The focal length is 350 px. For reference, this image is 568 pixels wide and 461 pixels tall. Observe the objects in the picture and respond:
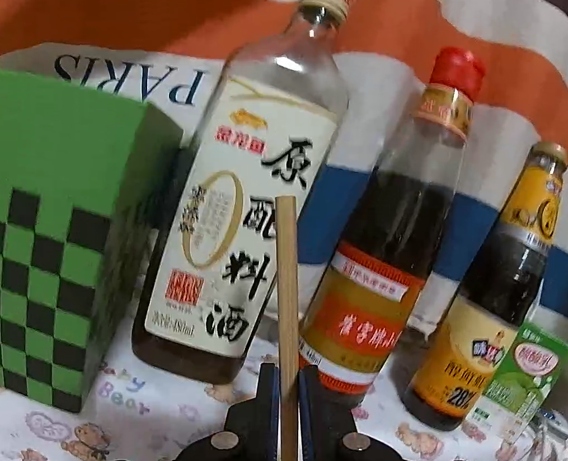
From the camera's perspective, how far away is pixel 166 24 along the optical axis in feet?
0.68

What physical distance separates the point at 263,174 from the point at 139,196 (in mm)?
59

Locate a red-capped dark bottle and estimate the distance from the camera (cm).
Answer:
[398,259], 19.2 cm

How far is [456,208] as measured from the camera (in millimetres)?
233

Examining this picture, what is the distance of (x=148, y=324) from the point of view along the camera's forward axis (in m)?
0.17

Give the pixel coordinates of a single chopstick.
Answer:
(286, 304)

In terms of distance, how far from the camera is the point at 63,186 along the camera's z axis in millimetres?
96

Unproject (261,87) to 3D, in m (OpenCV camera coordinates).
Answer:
(-0.011, -0.069, 0.155)

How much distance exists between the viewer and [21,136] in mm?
89

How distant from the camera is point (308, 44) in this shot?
0.17 m

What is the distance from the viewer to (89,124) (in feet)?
0.31

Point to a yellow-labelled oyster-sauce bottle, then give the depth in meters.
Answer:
(493, 315), 0.206 meters

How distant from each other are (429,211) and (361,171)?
48 mm

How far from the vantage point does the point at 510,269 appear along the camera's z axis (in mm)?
206

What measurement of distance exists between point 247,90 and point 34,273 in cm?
12.1

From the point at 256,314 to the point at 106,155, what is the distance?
0.12 m

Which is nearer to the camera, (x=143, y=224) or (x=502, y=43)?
(x=143, y=224)

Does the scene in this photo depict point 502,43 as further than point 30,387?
Yes

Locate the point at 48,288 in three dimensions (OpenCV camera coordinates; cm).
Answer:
(-8.6, 1.8, 10.2)

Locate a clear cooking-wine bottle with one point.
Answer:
(247, 225)
